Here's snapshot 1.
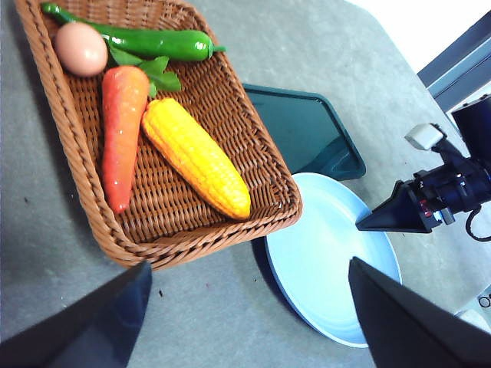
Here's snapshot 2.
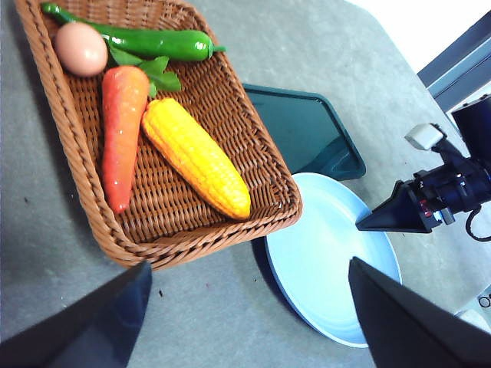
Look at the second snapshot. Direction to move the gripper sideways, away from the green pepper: right.
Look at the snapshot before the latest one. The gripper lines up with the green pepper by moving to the left.
